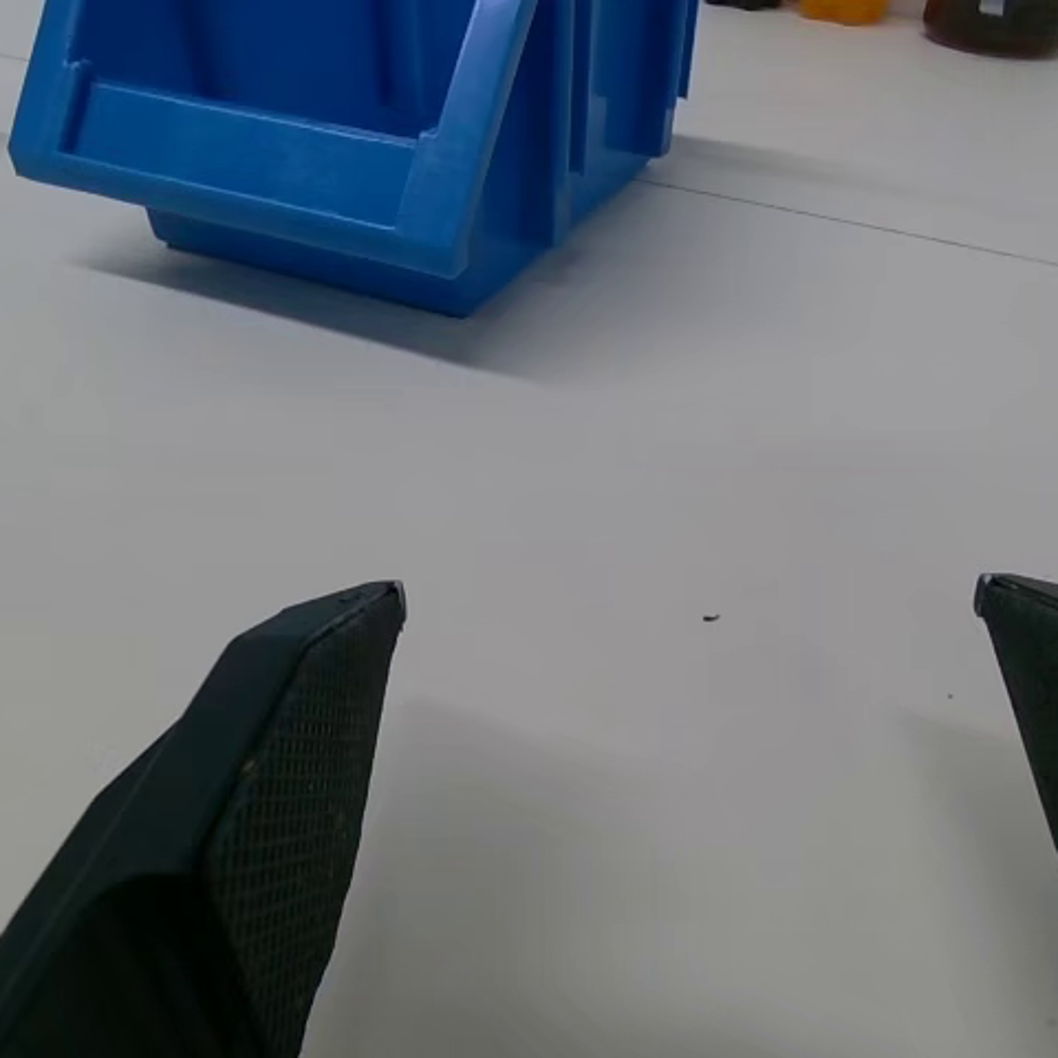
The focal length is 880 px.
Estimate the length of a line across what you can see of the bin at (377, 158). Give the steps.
Real size ≈ 18.0 cm
Endpoints: (12, 158), (651, 158)
Size in the image = 651 - 12 = 639 px
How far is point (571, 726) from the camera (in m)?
0.128
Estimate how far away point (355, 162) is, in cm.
18.5
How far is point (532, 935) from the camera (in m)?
0.102
